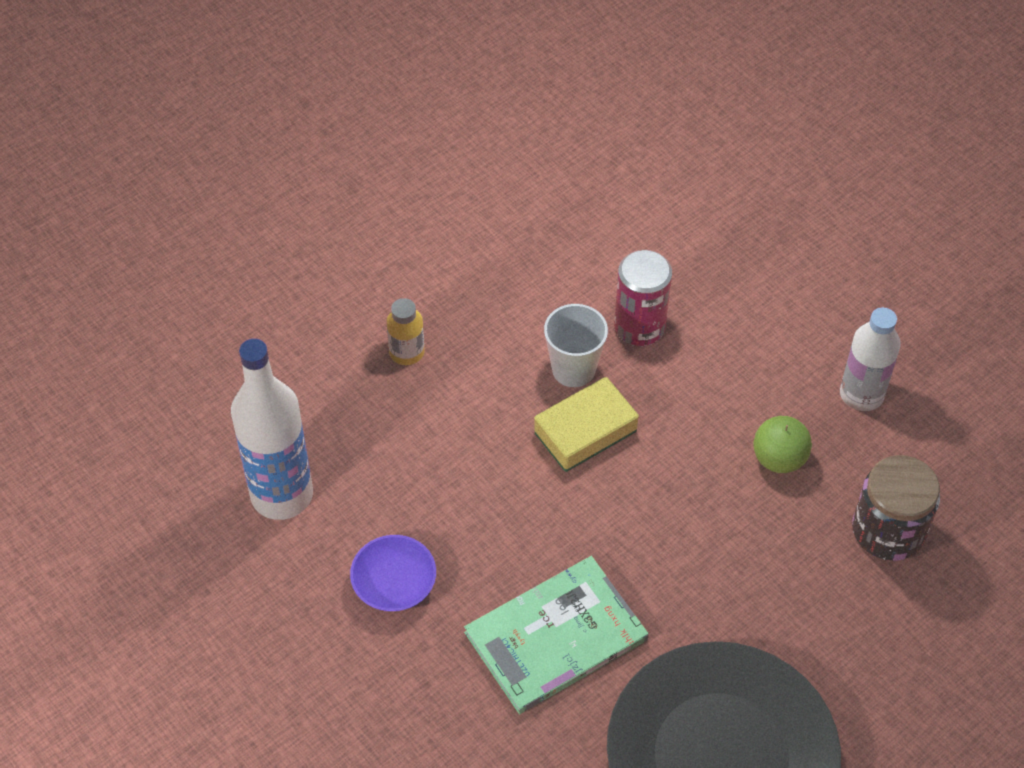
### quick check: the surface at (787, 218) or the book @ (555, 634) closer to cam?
book @ (555, 634)

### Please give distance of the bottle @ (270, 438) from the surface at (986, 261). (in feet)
3.3

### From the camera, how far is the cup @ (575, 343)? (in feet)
7.6

